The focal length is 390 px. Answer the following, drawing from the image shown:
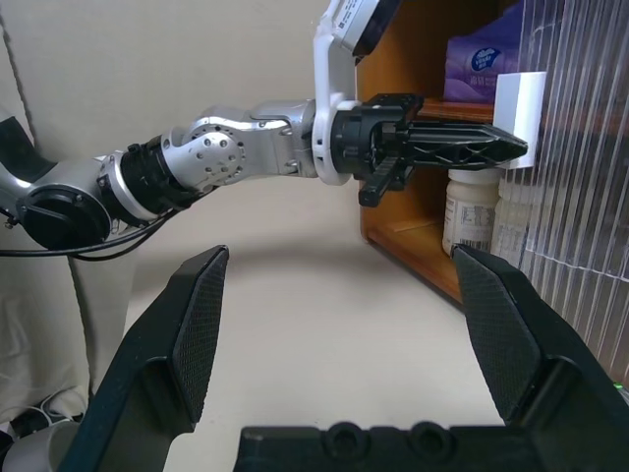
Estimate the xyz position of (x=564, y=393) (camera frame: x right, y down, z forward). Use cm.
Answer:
(4.5, 2.8, 6.7)

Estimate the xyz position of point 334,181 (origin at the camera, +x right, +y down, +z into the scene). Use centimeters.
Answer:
(1.9, -3.9, 28.2)

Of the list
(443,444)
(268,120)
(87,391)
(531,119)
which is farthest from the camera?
(87,391)

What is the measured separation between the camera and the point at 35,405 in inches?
37.43

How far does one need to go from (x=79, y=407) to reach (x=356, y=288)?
97.0 cm

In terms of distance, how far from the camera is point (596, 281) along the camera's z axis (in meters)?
0.200

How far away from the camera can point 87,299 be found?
37.52 inches

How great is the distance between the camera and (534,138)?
0.691 feet

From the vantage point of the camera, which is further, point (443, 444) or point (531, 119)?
point (531, 119)

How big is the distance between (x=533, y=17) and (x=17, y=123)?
0.375 metres

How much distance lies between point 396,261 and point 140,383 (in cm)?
36.3

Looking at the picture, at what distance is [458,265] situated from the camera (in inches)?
4.25

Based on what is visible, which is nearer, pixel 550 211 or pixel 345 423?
pixel 345 423

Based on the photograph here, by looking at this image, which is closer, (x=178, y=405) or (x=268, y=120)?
(x=178, y=405)

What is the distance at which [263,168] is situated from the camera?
0.294 m

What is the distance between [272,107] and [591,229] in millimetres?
212

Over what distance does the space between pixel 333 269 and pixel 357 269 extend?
0.079ft

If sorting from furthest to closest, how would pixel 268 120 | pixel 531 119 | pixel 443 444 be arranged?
pixel 268 120 > pixel 531 119 > pixel 443 444

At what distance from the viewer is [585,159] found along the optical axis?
0.638 ft

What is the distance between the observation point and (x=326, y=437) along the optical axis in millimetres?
62

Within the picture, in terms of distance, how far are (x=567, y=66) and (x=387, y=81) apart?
0.199m

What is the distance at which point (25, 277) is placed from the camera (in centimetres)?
85.5

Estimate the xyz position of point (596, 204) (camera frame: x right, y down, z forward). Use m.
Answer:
(0.145, -0.016, 0.193)
